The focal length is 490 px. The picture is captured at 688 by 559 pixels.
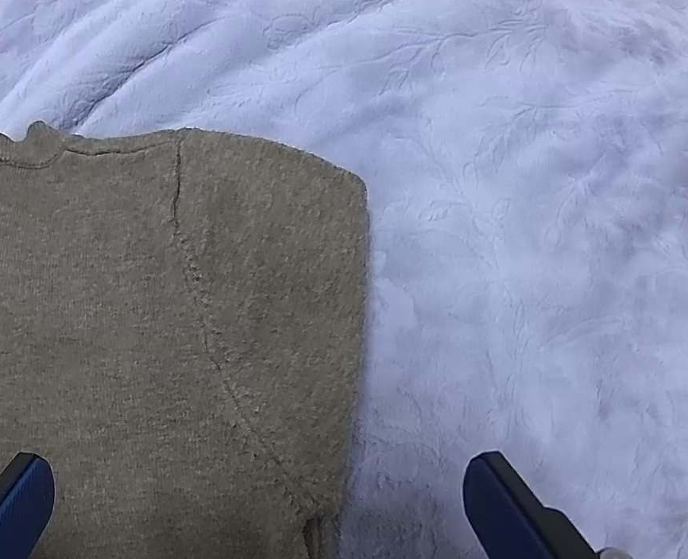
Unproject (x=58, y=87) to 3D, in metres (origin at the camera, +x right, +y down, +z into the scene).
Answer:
(-0.181, -0.131, 0.265)

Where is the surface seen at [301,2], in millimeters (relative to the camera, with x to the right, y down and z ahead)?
(-21, -185, 290)

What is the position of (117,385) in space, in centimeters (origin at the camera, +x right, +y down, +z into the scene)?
(-9.9, 4.6, 19.6)

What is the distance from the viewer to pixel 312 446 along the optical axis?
7.57 inches

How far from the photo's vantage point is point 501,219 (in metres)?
0.268

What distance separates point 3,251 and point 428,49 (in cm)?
27.4

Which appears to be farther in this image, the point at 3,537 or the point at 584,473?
the point at 584,473

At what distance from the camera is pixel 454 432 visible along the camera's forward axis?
0.754 ft

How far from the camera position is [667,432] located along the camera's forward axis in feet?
0.727

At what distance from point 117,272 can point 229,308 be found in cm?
5.9

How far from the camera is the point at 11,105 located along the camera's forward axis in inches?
10.46

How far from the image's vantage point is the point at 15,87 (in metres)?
0.274

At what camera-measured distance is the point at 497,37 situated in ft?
0.964

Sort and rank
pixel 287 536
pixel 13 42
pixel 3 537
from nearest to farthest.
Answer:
pixel 3 537, pixel 287 536, pixel 13 42

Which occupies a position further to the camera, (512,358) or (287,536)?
(512,358)

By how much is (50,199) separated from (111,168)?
1.54 inches

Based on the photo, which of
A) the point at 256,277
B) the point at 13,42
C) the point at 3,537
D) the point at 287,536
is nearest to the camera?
the point at 3,537

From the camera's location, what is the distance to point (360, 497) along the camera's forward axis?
0.218 metres

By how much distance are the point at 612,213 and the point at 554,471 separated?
0.152m

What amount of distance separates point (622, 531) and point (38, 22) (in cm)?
51.0

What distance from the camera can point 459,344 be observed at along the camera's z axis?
24.4 centimetres

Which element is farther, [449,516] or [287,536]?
[449,516]

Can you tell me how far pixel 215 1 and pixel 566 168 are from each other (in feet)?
0.814
